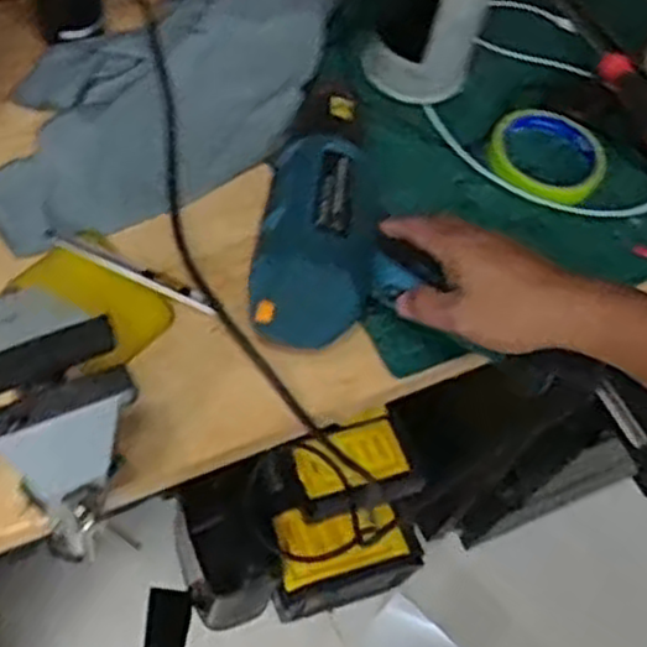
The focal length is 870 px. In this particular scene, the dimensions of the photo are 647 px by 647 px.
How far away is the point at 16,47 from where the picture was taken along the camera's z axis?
26.38 inches

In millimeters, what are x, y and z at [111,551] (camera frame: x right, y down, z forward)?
(-307, 324, 1281)

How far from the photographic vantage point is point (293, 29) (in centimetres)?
69.3

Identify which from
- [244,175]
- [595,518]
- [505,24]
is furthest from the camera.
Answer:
[595,518]

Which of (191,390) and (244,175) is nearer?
(191,390)

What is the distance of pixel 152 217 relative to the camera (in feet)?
2.041

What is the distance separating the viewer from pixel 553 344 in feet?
1.705

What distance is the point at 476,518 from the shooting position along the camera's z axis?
3.971 ft

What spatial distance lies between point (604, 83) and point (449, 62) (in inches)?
5.82

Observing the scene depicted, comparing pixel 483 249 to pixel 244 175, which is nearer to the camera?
pixel 483 249

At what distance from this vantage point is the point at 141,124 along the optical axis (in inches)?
26.30

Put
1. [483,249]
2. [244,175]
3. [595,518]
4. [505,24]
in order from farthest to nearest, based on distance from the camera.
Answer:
[595,518] → [505,24] → [244,175] → [483,249]

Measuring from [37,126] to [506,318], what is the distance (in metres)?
0.381

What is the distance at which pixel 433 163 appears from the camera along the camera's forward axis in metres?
0.693

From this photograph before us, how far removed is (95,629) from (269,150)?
2.787ft

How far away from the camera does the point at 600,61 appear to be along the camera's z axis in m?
0.739

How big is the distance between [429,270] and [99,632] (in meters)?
0.900

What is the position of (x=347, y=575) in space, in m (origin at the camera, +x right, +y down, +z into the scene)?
(0.026, 0.327, 1.221)

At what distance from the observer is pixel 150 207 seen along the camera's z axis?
2.065 ft

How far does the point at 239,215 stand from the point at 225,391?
137mm

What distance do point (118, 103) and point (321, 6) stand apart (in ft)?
0.660

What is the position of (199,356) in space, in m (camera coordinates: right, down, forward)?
(-0.084, 0.022, 0.591)

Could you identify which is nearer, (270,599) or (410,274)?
(410,274)
